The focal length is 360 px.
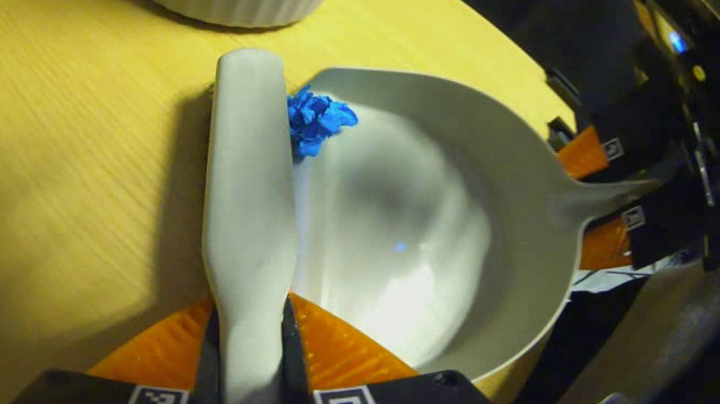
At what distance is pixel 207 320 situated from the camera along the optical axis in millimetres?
107

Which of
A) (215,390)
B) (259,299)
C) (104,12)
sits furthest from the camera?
(104,12)

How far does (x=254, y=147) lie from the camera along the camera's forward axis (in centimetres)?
12.6

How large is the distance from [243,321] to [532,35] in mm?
907

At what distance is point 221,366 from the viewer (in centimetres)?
9.2

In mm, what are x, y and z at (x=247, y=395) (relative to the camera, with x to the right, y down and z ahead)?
(-27, 69, 89)

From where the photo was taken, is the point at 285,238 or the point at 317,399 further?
the point at 285,238

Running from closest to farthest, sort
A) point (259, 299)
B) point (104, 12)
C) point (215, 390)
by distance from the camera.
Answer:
point (215, 390) → point (259, 299) → point (104, 12)

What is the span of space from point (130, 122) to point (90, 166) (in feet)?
0.116

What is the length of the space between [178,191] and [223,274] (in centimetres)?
6.7

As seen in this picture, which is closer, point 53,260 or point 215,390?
point 215,390

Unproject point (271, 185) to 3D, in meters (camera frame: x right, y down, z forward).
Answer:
(-0.032, -0.007, 0.124)

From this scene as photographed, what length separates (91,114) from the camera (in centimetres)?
13.6

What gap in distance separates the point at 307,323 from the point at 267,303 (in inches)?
0.74

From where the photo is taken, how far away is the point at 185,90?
165 millimetres

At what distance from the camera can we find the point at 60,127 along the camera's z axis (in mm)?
125

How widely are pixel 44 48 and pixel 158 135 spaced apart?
0.108 m

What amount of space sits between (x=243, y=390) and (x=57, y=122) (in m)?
0.168

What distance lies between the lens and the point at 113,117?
0.141 metres

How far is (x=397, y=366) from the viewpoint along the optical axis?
3.89 inches

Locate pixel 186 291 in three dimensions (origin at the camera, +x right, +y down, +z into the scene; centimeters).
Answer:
(-7.3, 4.9, 13.8)

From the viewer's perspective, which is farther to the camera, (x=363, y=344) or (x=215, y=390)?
(x=363, y=344)

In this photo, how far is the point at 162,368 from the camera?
79mm
